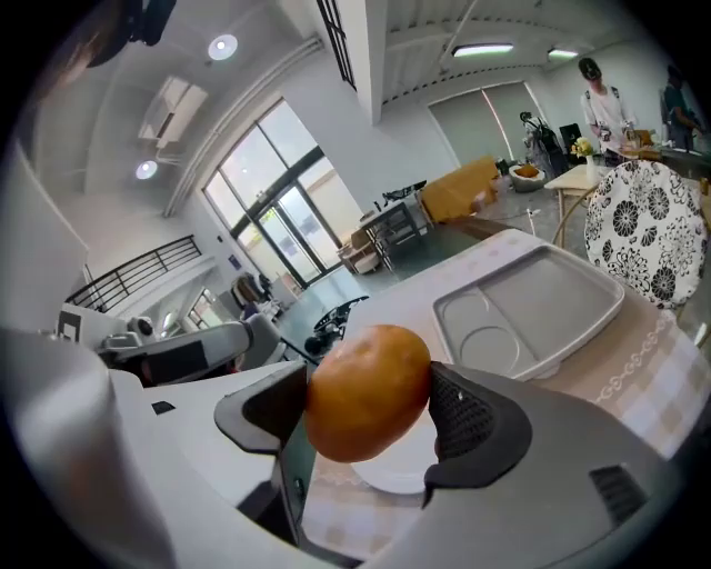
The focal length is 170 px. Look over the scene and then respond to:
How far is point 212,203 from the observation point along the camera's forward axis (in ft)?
11.631

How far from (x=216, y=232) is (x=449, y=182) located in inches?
230.49

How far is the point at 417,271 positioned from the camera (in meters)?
1.905

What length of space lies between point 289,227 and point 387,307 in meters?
4.176

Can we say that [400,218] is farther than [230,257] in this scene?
No

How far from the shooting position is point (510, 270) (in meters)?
0.294

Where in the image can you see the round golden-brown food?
(367, 389)

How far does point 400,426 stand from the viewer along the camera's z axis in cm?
8.5

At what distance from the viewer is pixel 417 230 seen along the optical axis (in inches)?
95.16

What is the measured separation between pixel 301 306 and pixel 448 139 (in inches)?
184.76

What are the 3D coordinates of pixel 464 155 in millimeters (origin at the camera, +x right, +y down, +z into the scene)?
(2150, -2697, 2695)

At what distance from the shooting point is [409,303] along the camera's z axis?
44.2 cm

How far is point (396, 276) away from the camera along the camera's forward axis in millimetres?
2136

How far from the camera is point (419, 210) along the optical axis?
3.072 m

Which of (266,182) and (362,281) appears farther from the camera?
(266,182)

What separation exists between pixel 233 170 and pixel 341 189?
296.8 centimetres

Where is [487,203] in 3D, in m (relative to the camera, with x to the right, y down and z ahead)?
(2.611, -1.666, 2.858)

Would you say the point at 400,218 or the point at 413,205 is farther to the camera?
the point at 413,205
